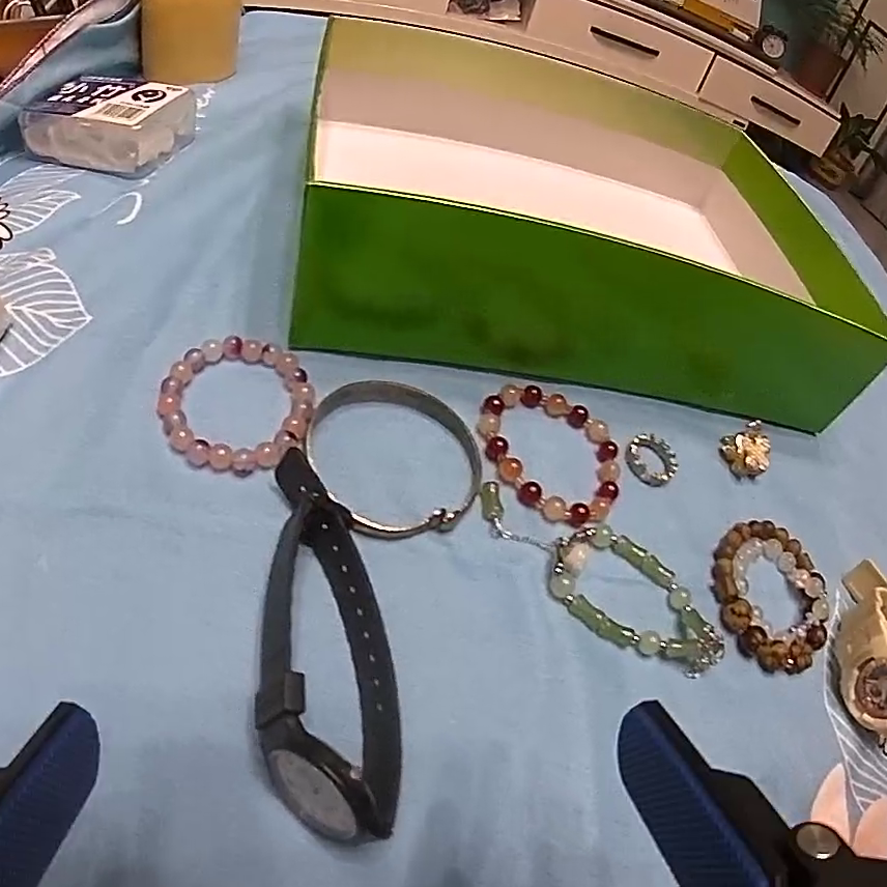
range the green box located at <658, 276> to the dark watch located at <342, 800> (meters): 0.193
the dark watch located at <342, 800> - width (meters): 0.035
further back: the green box or the brooch located at <745, 449>: brooch
